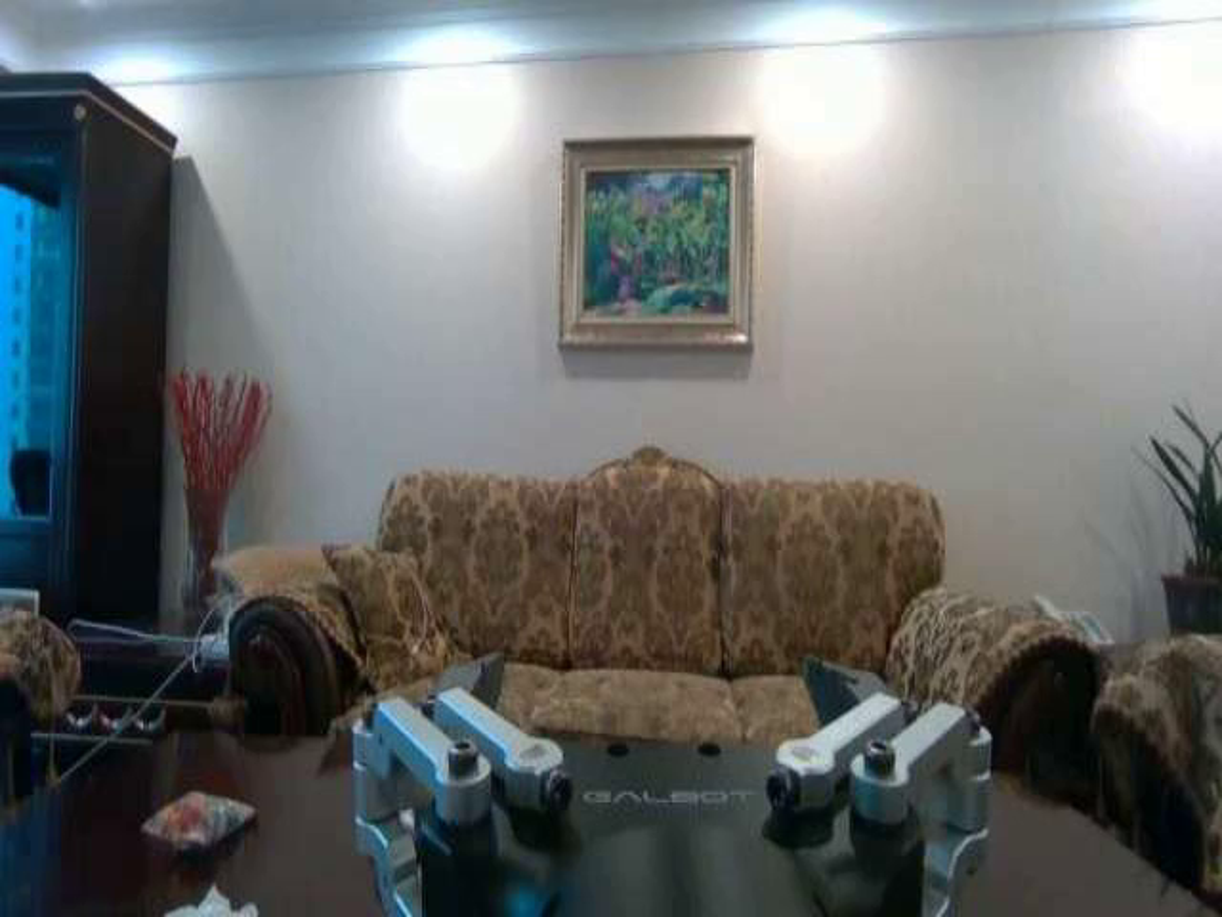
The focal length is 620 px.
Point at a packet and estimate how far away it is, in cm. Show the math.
Location: (199, 820)
Endpoints: (182, 796), (216, 846)
Size in the image = sqrt((216 - 182)^2 + (846 - 796)^2) = 60 px
Physical size ≈ 7.8 cm
Distance from the camera = focal length * physical size / size in the image = 620 * 7.8 / 60 = 80.6 cm
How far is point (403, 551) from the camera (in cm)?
223.4
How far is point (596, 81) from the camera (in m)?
2.596
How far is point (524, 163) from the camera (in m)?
2.616
